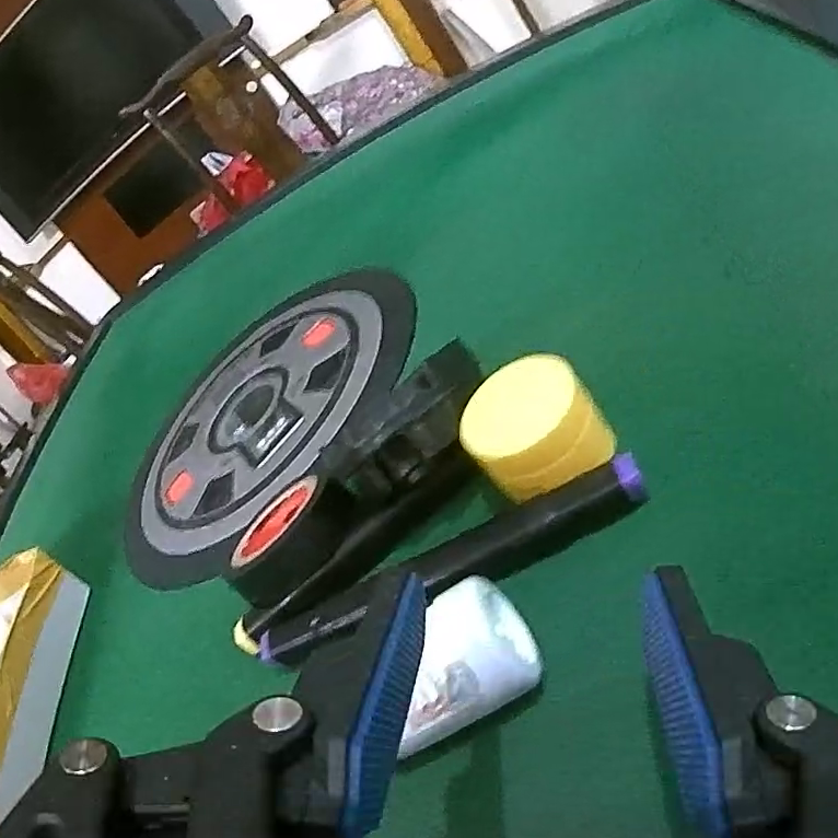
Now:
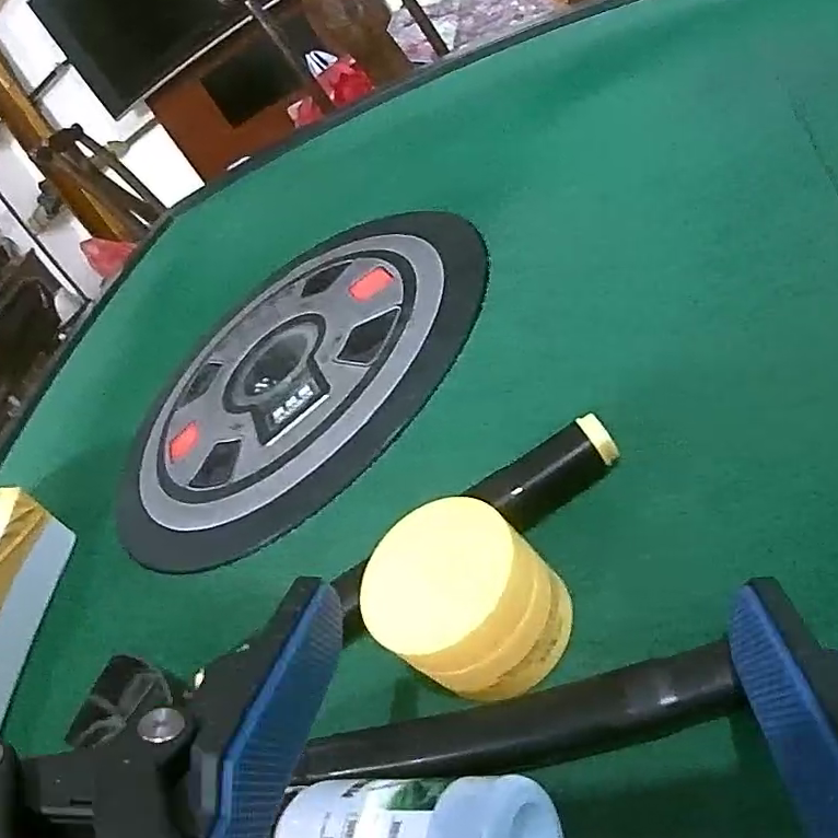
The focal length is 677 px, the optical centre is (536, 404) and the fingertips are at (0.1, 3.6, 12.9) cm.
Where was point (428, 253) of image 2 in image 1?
[363, 301]
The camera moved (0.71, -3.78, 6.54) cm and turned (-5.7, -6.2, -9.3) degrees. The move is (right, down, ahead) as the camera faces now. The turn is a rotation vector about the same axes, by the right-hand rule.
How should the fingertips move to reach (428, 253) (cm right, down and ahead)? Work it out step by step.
In image 1: (363, 301)
Lens distortion: small
With the camera's turn undone = (363, 301) rotated by (5.7, 6.2, 9.3) degrees = (460, 213)
Shift in y = 213 - 253 = -40 px
Pixels from centre = 213 - 404 = -191 px
Depth = (focal length * move down - pixels from centre * move ahead) / shift = (677 * (-3.78) - (-191) * 6.54) / (-40) = (-2559.06 - (-1249.14)) / (-40) = -1309.92 / (-40) = 32.7 cm
Right of the camera ~ -5.4 cm
Down from the camera ~ -7.6 cm
Offset = (right, down, depth) - fingertips = (-5.4, -7.6, 32.7) - (0.1, 3.6, 12.9) = (-5.5, -11.2, 19.8) cm
Between the fingers? no
